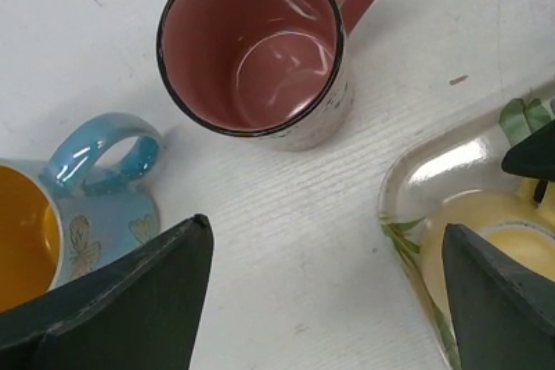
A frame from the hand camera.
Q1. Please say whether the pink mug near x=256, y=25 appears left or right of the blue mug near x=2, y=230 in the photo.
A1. Right

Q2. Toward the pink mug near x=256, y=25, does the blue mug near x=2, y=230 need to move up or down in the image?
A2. Up

